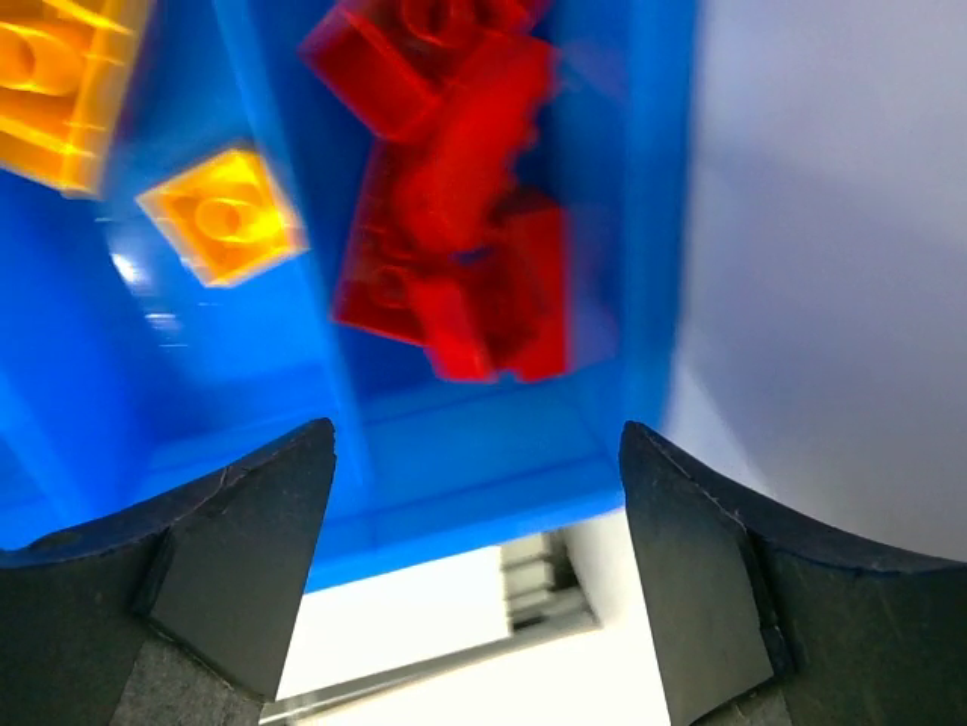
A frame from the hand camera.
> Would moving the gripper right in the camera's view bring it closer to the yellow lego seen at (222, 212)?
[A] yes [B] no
[B] no
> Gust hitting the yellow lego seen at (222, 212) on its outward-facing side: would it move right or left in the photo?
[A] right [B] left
[A] right
